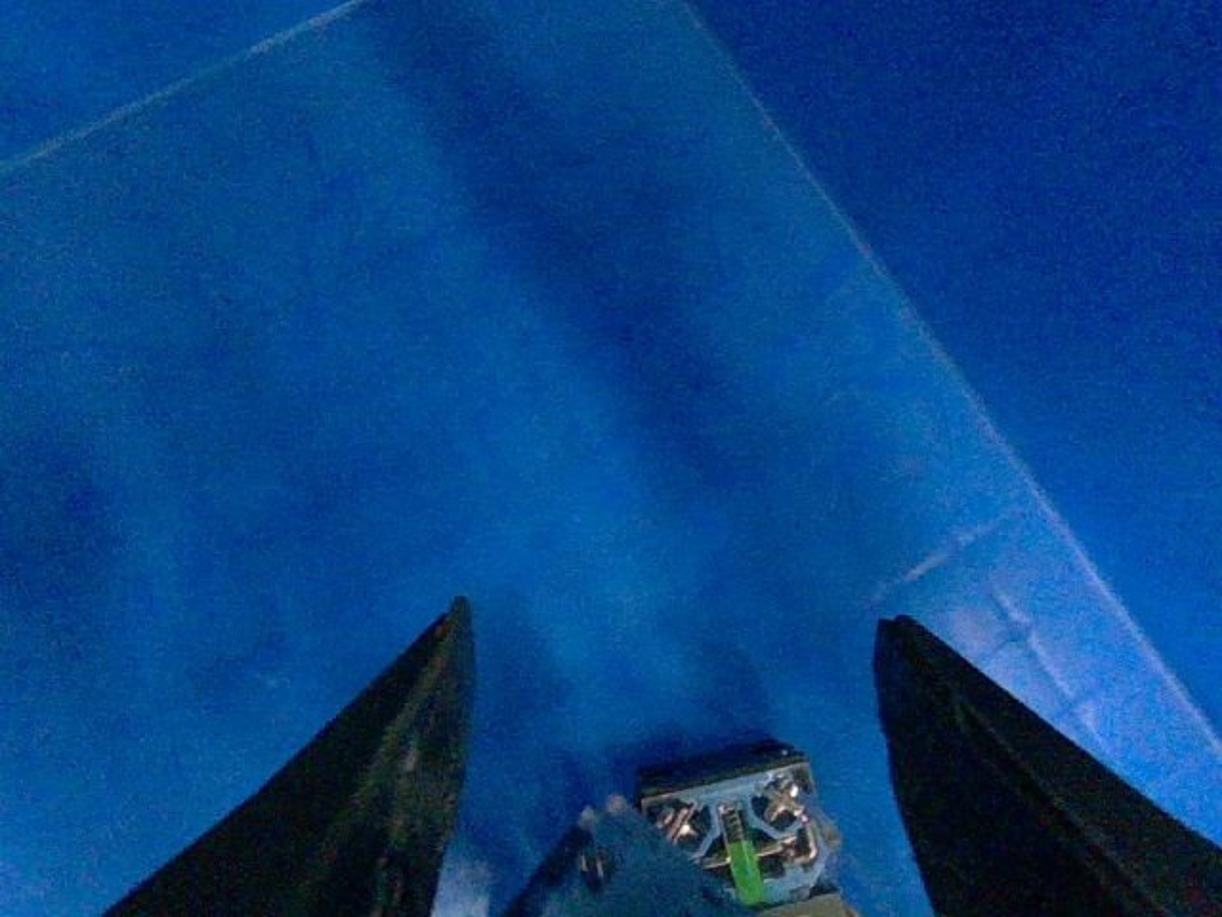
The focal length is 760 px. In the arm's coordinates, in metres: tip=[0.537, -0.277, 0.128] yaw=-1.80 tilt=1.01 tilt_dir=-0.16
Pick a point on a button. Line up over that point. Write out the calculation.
Button: pixel (737, 826)
Where the gripper would land: (680, 725)
Gap right in the picture ≈ 0.010 m
Gap up in the picture ≈ -0.020 m
Picture right, in the arm's axes = (cos(yaw), sin(yaw)) = (cos(-1.80), sin(-1.80)) = (-0.227, -0.974)
Picture up, in the arm's axes = (-sin(yaw), cos(yaw)) = (0.974, -0.227)
Move = gap right × picture right + gap up × picture up = 0.010 × (-0.227, -0.974) + (-0.020) × (0.974, -0.227) = (-0.022, -0.005) m
New position = tip + move = (0.537, -0.277) + (-0.022, -0.005) = (0.515, -0.282) m
Distance to move = √((-0.022)² + (-0.005)²) = 0.023 m
Lined up already (within 0.02 m)? 0.023 ≥ 0.02, so no
